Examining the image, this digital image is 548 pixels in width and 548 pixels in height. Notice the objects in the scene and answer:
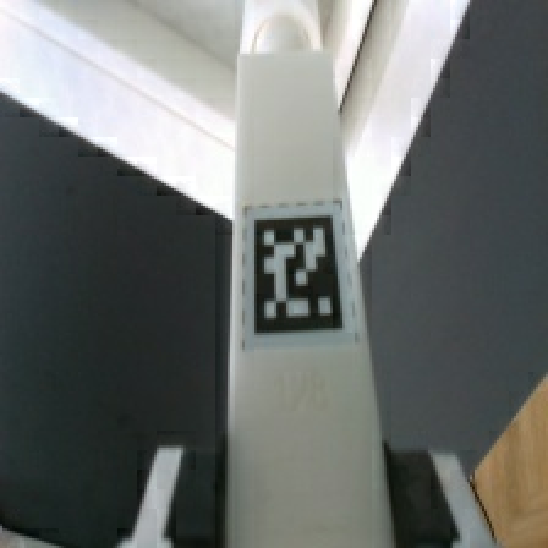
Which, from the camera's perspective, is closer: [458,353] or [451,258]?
[451,258]

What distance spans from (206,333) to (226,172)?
95 mm

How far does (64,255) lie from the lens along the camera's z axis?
0.726 ft

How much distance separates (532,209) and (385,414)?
121mm

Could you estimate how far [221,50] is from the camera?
0.568 feet

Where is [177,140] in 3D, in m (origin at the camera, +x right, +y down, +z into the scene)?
(-0.042, -0.030, 0.161)

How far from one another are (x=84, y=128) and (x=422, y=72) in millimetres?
135

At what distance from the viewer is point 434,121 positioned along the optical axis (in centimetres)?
19.2

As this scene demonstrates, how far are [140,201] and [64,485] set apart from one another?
0.185 m

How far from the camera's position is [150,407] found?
274 mm

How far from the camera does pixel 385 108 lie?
0.155 metres

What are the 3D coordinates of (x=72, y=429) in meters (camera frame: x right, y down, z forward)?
(-0.150, 0.066, 0.283)

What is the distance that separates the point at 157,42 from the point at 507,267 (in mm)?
203

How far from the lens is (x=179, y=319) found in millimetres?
241

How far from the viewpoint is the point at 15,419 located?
0.279 m

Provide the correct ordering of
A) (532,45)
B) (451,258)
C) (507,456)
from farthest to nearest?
(507,456)
(451,258)
(532,45)

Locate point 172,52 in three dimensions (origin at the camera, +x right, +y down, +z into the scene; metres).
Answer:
(-0.044, -0.051, 0.161)

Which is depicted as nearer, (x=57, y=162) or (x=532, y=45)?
(x=532, y=45)

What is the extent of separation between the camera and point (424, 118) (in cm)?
19.1

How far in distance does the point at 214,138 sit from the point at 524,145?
156 millimetres

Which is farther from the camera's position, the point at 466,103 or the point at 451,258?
the point at 451,258

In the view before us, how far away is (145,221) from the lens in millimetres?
212

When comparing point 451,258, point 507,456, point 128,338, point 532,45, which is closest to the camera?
point 532,45
